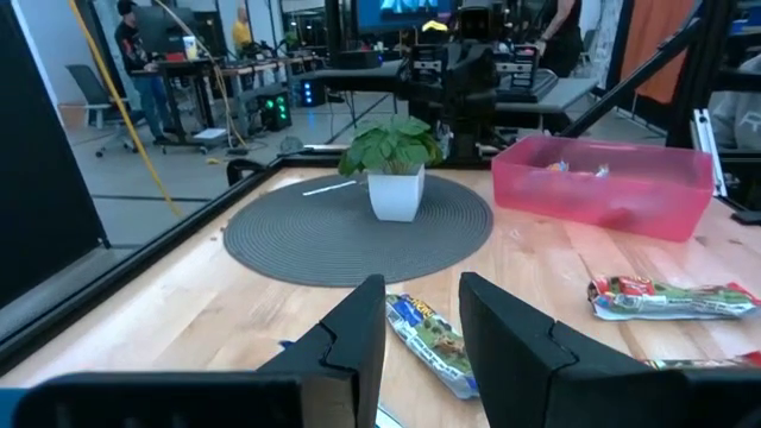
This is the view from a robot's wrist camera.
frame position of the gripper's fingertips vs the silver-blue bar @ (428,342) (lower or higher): higher
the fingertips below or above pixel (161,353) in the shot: above
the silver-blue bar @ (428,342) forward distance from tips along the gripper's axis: 16 cm
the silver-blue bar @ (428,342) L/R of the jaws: right
